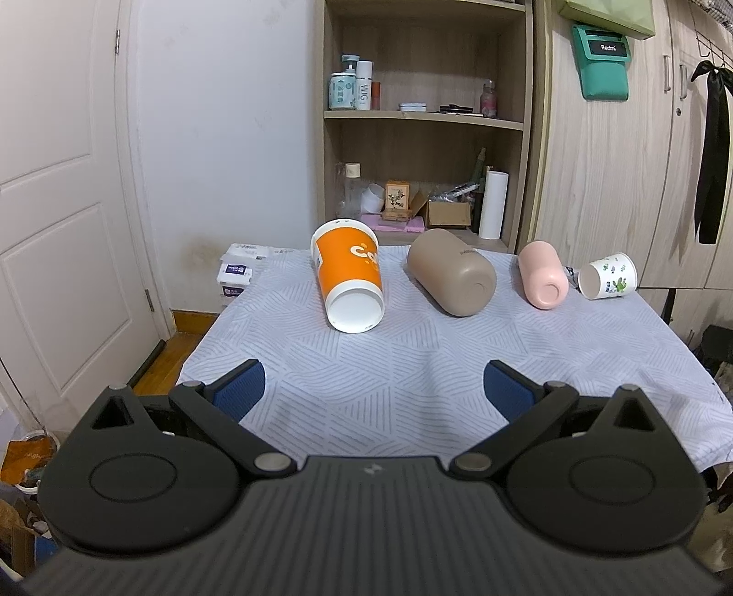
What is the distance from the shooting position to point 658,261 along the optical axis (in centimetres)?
70.1

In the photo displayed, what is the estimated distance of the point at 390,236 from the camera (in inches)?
33.64

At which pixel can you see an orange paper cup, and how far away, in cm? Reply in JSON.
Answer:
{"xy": [349, 273], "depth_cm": 34.5}

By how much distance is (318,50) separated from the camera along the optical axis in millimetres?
628

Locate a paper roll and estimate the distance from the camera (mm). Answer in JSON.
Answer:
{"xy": [493, 204], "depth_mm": 821}

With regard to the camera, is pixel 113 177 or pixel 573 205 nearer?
pixel 573 205

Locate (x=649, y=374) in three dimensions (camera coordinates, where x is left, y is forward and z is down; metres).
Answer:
(-0.311, 0.276, 0.102)

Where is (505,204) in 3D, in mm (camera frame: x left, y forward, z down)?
(-348, 820, -205)

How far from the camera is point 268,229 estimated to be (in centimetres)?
122.1

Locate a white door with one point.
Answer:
(60, 206)

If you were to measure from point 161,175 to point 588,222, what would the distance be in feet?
4.772

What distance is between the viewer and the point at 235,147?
3.555ft

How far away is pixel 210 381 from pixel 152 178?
4.086 ft

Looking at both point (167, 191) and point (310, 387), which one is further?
point (167, 191)

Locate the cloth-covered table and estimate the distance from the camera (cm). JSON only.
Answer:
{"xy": [412, 366], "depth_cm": 31.0}

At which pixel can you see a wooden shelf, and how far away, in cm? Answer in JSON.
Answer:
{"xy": [425, 114], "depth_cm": 68.5}

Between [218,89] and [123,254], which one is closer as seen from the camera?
[218,89]

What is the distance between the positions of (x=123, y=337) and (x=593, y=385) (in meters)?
1.505

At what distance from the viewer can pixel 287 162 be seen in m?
1.101

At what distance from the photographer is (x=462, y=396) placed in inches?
10.81

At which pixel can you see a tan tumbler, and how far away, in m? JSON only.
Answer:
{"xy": [451, 271], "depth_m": 0.357}

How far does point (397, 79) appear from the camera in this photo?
875 millimetres

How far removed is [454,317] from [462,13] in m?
0.762
